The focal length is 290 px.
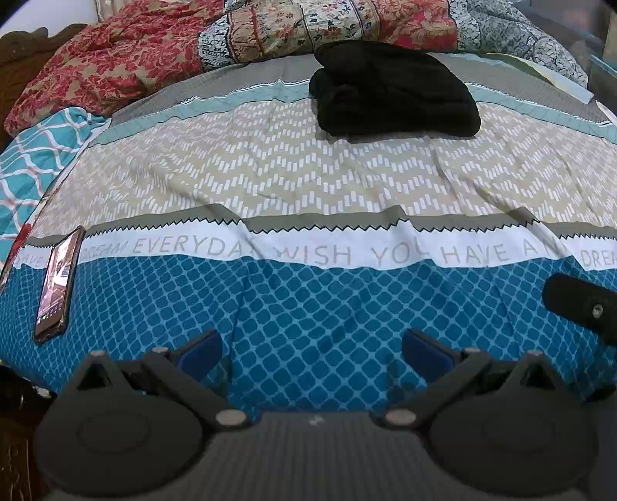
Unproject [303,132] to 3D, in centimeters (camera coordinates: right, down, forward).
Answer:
(-1.6, -16.8, 33.6)

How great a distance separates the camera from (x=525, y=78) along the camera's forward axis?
17.95 inches

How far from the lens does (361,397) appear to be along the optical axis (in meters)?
0.158

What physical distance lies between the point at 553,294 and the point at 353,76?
28.8cm

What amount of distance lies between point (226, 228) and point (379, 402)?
19.3 centimetres

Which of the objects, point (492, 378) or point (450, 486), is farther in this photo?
point (492, 378)

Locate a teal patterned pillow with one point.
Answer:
(34, 162)

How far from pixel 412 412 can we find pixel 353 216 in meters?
0.205

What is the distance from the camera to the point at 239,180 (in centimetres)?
28.8

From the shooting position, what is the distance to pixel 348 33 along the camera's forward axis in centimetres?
49.7

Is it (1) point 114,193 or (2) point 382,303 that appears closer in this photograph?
(2) point 382,303

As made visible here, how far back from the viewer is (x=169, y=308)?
201mm

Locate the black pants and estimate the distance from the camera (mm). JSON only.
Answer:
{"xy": [393, 92], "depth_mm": 276}

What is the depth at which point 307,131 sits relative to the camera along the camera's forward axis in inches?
13.25

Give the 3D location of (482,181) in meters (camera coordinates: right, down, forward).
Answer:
(0.176, -0.089, 0.260)

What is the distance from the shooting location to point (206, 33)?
0.490 metres

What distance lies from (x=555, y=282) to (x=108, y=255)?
0.360m

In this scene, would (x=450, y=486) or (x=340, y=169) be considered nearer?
(x=450, y=486)

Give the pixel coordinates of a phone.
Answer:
(58,281)

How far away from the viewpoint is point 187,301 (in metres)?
0.206
